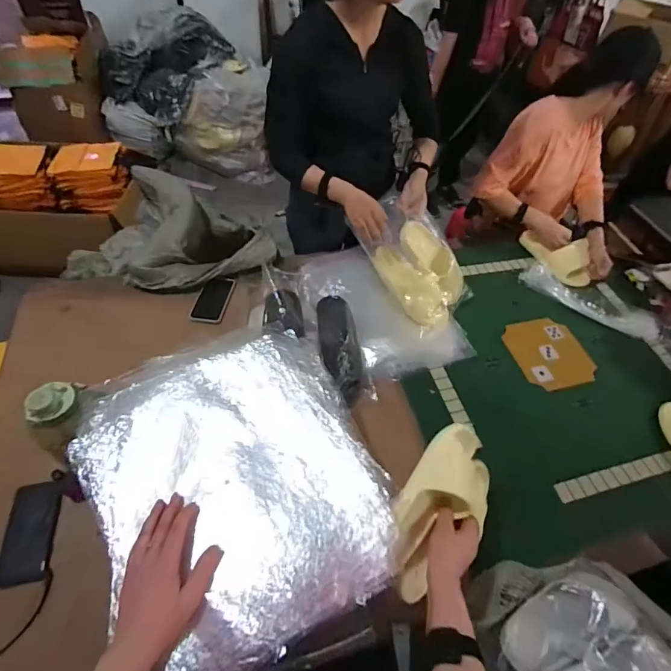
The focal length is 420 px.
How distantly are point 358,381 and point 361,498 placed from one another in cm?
45.8

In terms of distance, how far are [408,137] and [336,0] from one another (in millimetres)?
410

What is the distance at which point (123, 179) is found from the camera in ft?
6.91

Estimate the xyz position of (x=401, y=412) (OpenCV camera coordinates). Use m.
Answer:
(0.159, 0.182, 1.006)

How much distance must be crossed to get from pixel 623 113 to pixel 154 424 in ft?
9.14

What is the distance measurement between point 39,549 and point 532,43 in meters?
2.89

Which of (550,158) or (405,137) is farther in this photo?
(550,158)

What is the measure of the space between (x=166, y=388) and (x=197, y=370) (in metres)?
0.06

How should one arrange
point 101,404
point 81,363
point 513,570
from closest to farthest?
point 101,404 < point 513,570 < point 81,363

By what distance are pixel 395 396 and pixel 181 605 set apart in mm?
641

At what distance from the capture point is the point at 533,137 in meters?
1.30

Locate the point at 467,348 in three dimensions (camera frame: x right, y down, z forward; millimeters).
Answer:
(360, 35, 1123)

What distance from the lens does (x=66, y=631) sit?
749mm

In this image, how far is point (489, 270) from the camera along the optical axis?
1400mm

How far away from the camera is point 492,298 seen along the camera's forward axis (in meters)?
1.36

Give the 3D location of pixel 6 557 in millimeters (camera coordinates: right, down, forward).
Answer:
(-566, 382, 771)

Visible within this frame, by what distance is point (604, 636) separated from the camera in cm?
65.4

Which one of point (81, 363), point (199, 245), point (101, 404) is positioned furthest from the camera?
point (199, 245)

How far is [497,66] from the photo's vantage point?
2213mm

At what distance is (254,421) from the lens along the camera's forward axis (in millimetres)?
678

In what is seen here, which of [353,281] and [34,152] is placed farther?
[34,152]

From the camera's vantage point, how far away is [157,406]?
0.68 metres

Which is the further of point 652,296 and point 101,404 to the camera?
point 652,296
